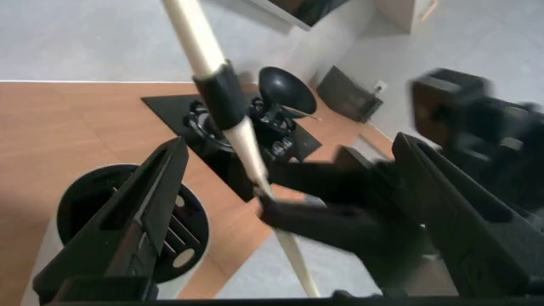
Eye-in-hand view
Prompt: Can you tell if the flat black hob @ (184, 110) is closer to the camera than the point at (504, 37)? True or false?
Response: true

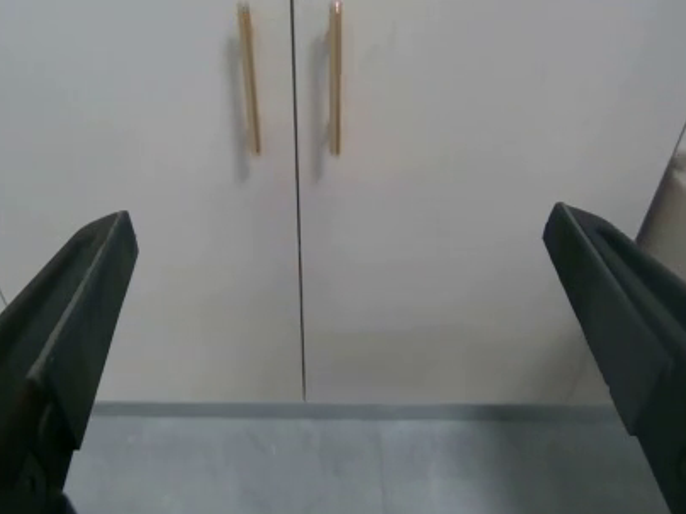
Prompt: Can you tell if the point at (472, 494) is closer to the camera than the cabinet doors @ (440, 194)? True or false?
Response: false

